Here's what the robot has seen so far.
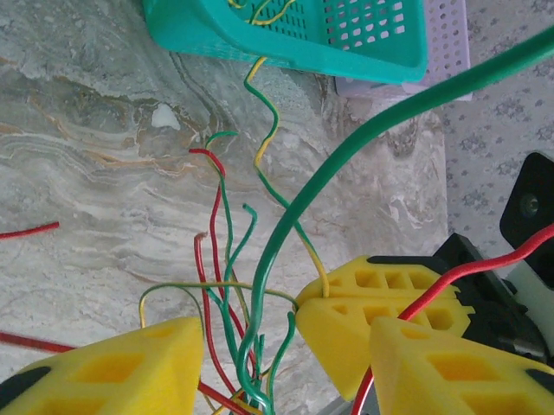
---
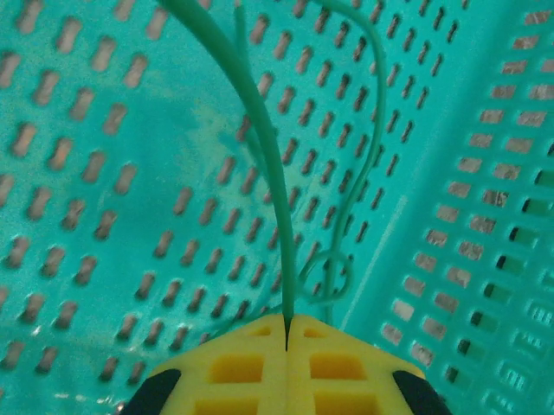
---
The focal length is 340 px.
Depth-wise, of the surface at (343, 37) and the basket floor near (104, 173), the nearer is the basket floor near (104, 173).
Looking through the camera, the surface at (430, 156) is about 14.1cm away.
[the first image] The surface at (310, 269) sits 35.3cm from the camera.
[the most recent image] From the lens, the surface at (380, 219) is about 14.0cm away.
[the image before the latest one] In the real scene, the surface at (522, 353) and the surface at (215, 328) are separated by 20.5cm, point to point.
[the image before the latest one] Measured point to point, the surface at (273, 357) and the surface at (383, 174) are 28.7cm apart.
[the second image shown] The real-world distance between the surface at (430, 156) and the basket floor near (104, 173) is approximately 12.2cm.
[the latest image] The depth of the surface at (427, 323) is 12.6cm.
